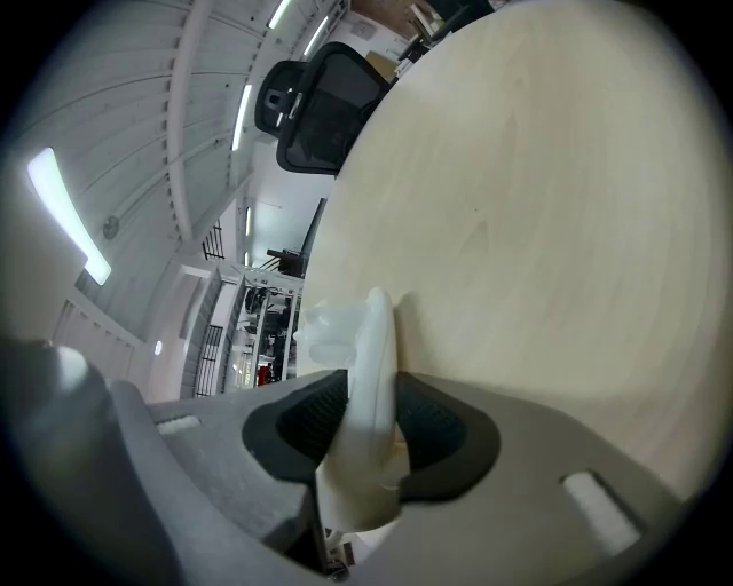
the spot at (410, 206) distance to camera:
0.4 ft
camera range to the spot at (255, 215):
13.7 ft
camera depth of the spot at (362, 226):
0.7 ft
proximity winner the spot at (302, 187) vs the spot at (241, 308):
the spot at (241, 308)
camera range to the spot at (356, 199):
0.9 ft
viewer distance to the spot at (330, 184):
13.5 ft
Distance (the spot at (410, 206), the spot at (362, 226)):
0.3 ft
